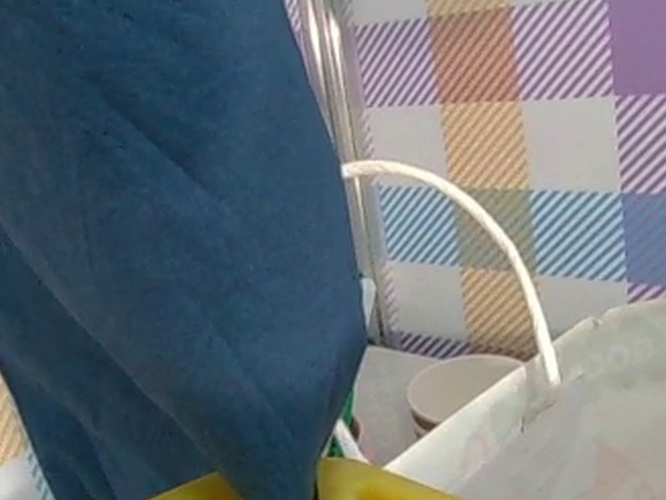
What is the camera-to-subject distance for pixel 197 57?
6.7 centimetres

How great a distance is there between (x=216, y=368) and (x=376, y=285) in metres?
0.855

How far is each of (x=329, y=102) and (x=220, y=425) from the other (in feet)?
2.625

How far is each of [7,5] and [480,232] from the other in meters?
0.789

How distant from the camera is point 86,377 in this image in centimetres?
9.6

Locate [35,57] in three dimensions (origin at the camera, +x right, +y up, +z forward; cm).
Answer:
(-2.6, 1.7, 6.7)

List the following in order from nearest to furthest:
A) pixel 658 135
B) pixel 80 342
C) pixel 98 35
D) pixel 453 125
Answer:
pixel 98 35 → pixel 80 342 → pixel 658 135 → pixel 453 125

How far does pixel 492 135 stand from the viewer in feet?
2.587

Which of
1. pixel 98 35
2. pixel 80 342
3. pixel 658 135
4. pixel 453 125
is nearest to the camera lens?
pixel 98 35

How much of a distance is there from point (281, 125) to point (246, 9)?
11 mm

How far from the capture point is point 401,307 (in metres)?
0.933

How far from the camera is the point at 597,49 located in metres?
0.699

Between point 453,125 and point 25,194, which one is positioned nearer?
point 25,194

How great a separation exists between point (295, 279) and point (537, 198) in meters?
0.739

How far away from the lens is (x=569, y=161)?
0.752m

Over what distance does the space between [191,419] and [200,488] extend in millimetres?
13

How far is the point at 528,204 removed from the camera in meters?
0.792

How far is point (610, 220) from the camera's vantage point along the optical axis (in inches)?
29.39

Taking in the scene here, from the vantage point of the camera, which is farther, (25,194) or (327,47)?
(327,47)

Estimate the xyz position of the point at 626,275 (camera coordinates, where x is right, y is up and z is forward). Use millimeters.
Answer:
(271, -23, 755)

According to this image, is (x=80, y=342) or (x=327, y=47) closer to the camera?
(x=80, y=342)

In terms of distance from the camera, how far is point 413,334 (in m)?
0.933

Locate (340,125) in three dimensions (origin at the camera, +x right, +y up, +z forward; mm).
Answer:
(7, 136, 860)
